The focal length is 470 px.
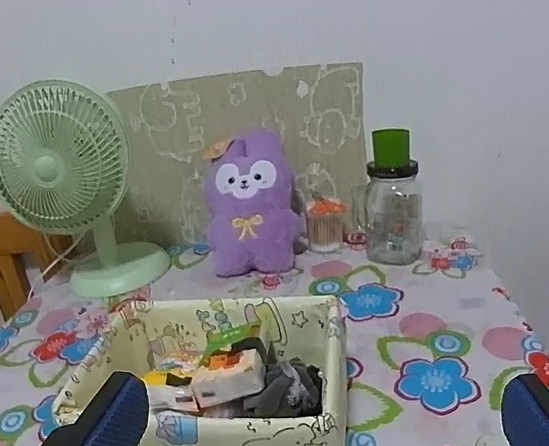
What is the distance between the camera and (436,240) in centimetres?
69.7

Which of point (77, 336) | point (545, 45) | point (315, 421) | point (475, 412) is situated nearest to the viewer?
point (315, 421)

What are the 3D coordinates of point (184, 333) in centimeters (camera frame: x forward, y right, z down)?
(40.6, -8.3, 9.8)

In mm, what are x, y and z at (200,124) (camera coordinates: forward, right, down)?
(748, -124, -162)

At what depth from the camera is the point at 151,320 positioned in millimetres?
409

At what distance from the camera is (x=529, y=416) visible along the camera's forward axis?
8.7 centimetres

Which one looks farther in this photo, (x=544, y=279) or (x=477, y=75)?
(x=544, y=279)

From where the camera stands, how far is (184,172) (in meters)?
0.78

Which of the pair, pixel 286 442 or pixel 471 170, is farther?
pixel 471 170

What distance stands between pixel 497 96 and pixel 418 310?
0.40 m

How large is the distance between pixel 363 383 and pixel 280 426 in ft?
0.61

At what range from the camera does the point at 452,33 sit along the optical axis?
25.79 inches

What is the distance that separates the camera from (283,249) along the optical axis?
0.66m

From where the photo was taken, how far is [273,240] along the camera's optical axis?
65.5 cm

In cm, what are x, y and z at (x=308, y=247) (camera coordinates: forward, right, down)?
(73.0, 5.3, 3.8)

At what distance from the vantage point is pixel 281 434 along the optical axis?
0.816ft

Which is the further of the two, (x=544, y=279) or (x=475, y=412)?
(x=544, y=279)

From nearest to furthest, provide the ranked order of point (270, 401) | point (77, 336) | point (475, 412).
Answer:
point (270, 401) < point (475, 412) < point (77, 336)

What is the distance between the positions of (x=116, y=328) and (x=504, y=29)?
69.7cm

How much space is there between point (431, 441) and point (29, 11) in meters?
0.89

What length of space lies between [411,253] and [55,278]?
587 mm

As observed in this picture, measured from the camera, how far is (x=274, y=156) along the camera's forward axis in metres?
0.70

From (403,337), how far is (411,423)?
13.1 cm
